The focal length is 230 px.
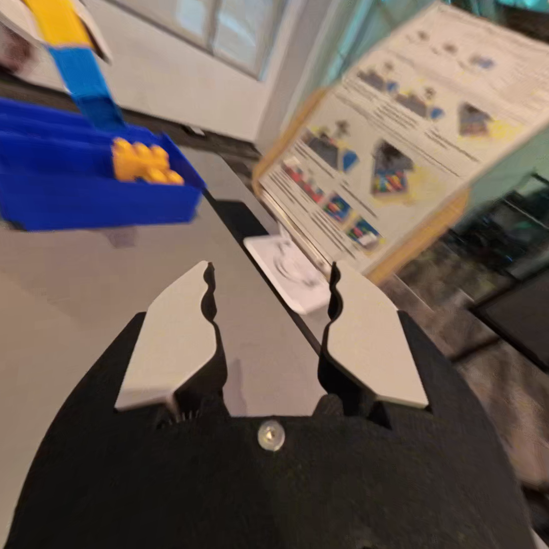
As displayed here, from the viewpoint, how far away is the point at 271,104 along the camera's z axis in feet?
10.210

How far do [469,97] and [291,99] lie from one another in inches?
127.00

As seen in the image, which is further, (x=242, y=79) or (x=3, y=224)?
(x=242, y=79)

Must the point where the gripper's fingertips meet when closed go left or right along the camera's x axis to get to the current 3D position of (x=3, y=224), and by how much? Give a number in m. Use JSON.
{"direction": "left", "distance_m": 0.400}

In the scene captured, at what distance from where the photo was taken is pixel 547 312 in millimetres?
575

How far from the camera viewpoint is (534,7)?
2.960 meters

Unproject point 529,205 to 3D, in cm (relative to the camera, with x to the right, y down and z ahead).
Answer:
(525.2, -142.3, 474.6)

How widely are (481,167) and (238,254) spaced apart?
42.9 cm

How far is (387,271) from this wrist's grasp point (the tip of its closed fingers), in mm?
270

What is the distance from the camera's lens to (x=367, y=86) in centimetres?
38.7

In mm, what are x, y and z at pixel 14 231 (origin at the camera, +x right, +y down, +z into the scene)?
(-385, -63, 341)

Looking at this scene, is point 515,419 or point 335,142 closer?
point 335,142

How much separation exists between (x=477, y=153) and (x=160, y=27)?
3049mm

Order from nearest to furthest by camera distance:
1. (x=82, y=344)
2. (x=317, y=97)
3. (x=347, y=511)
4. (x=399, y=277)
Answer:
(x=347, y=511) < (x=82, y=344) < (x=317, y=97) < (x=399, y=277)

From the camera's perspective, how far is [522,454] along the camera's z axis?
5.110 ft

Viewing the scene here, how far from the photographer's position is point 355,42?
3.354 metres

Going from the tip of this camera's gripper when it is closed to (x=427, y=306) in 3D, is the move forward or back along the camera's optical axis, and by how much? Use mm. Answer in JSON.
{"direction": "forward", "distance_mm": 2299}

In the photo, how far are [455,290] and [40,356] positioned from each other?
3.998 m

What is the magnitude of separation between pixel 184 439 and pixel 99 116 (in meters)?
0.297

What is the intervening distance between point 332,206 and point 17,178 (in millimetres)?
438

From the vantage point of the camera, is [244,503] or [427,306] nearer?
[244,503]

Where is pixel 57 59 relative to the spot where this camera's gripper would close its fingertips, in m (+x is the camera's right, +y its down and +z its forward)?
(-0.177, -0.170, 0.044)

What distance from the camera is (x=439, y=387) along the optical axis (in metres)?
0.064

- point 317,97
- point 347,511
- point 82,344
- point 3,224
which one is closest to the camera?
point 347,511

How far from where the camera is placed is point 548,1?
2.699 metres

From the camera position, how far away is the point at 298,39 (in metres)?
2.664

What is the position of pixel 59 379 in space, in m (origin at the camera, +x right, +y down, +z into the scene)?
(-0.240, 0.117, 0.257)
